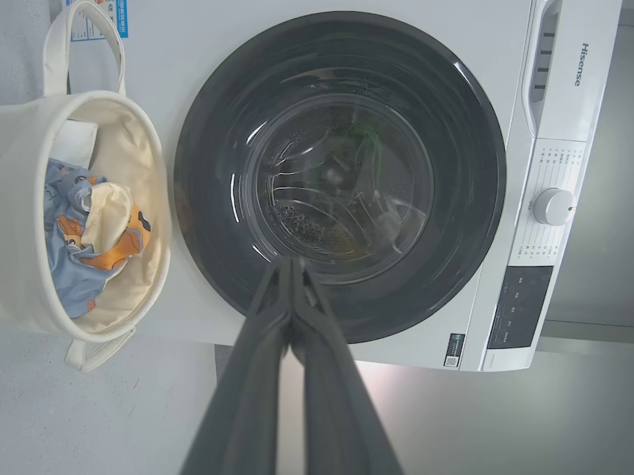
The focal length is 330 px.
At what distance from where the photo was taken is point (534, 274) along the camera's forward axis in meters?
0.552

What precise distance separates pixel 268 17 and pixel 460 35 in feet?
0.860

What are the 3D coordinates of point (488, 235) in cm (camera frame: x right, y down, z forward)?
(24.7, -0.3, 47.7)

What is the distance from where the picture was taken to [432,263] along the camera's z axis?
502 mm

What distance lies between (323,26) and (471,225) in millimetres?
345

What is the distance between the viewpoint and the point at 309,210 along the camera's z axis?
54.7 cm

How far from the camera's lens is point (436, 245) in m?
0.497

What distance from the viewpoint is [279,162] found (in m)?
0.533

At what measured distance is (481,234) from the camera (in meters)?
0.479

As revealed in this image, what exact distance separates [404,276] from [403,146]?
0.202 meters

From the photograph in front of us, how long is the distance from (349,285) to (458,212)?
200 mm

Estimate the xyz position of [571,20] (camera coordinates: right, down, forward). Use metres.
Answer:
(0.348, -0.297, 0.431)

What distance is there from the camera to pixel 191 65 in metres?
0.450

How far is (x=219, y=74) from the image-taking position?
1.454ft

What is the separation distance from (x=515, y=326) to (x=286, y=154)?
0.497m

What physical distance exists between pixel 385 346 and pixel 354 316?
0.336ft

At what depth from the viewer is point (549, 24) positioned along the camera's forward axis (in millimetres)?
430

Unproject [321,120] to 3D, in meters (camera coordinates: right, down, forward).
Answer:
(0.008, -0.185, 0.507)
